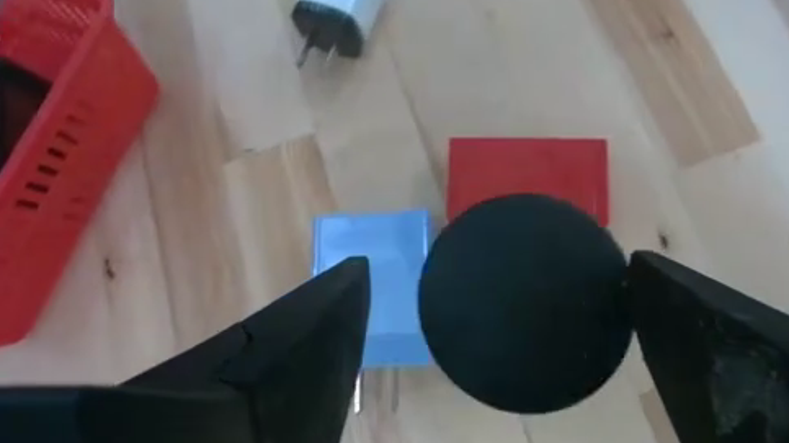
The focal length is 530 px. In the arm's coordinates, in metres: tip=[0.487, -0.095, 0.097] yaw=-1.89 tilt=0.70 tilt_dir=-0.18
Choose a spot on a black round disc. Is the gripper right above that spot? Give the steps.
Black round disc: pixel (525, 278)
Going straight down, the gripper lands at: (506, 280)
Offset right in the picture ≈ 0.003 m
Offset up in the picture ≈ 0.000 m
Picture right, in the arm's axes = (cos(yaw), sin(yaw)) = (cos(-1.89), sin(-1.89)) = (-0.314, -0.949)
Picture up, in the arm's axes = (-sin(yaw), cos(yaw)) = (0.949, -0.314)
Move = offset right × picture right + offset up × picture up = 0.003 × (-0.314, -0.949) + 0.000 × (0.949, -0.314) = (-0.001, -0.003) m
Target = tip + move = (0.487, -0.095) + (-0.001, -0.003) = (0.486, -0.098) m
Length of the move = √((-0.001)² + (-0.003)²) = 0.003 m
Lined up (within 0.02 m)? 0.003 < 0.02, so yes
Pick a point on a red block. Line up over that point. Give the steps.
Red block: pixel (554, 167)
Going straight down, the gripper lands at: (506, 280)
Offset right in the picture ≈ 0.017 m
Offset up in the picture ≈ 0.056 m
Picture right, in the arm's axes = (cos(yaw), sin(yaw)) = (cos(-1.89), sin(-1.89)) = (-0.314, -0.949)
Picture up, in the arm's axes = (-sin(yaw), cos(yaw)) = (0.949, -0.314)
Move = offset right × picture right + offset up × picture up = 0.017 × (-0.314, -0.949) + 0.056 × (0.949, -0.314) = (0.048, -0.034) m
Target = tip + move = (0.487, -0.095) + (0.048, -0.034) = (0.535, -0.129) m
Length of the move = √(0.048² + (-0.034)²) = 0.059 m
Lined up already (within 0.02 m)? 0.059 ≥ 0.02, so no
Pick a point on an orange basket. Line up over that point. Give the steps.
Orange basket: pixel (2, 239)
Going straight down, the gripper lands at: (506, 280)
Offset right in the picture ≈ -0.183 m
Offset up in the picture ≈ 0.027 m
Picture right, in the arm's axes = (cos(yaw), sin(yaw)) = (cos(-1.89), sin(-1.89)) = (-0.314, -0.949)
Picture up, in the arm's axes = (-sin(yaw), cos(yaw)) = (0.949, -0.314)
Move = offset right × picture right + offset up × picture up = -0.183 × (-0.314, -0.949) + 0.027 × (0.949, -0.314) = (0.083, 0.165) m
Target = tip + move = (0.487, -0.095) + (0.083, 0.165) = (0.570, 0.070) m
Length of the move = √(0.083² + 0.165²) = 0.185 m
Lined up already (within 0.02 m)? 0.185 ≥ 0.02, so no
